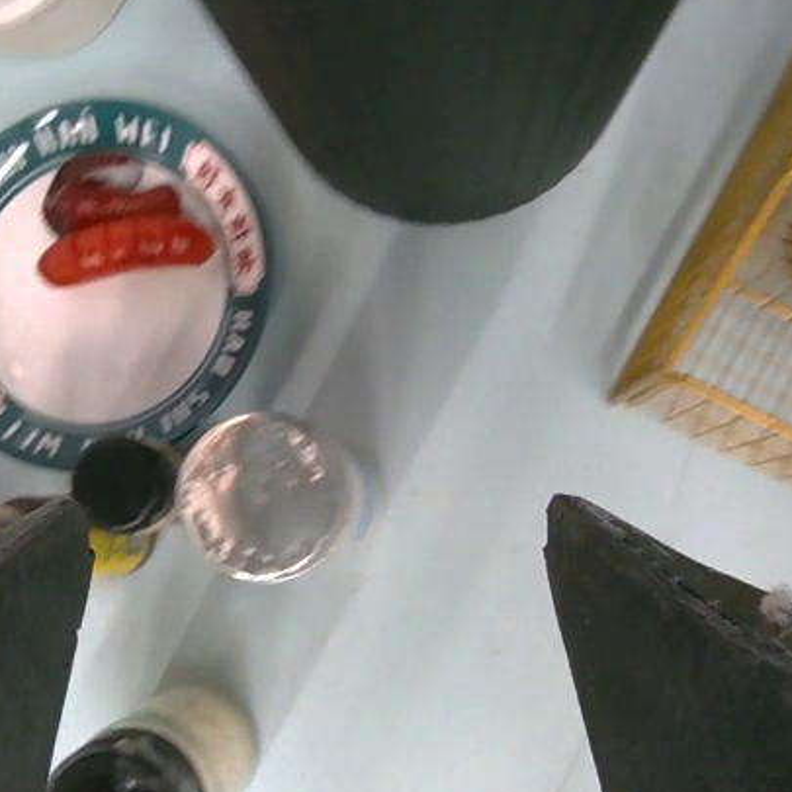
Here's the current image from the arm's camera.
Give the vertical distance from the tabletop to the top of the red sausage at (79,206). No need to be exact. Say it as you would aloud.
One inch
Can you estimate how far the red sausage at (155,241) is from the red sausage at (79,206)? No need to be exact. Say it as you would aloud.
Two inches
